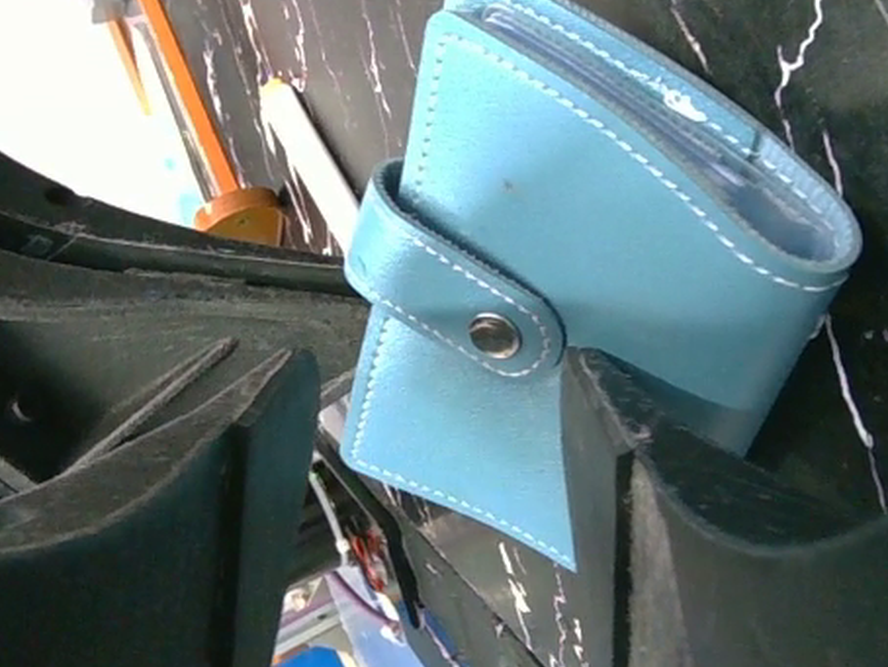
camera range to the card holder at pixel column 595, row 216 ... 12.1cm
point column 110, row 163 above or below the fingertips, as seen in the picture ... above
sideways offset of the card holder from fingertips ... 2.4cm right
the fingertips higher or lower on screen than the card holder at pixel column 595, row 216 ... lower
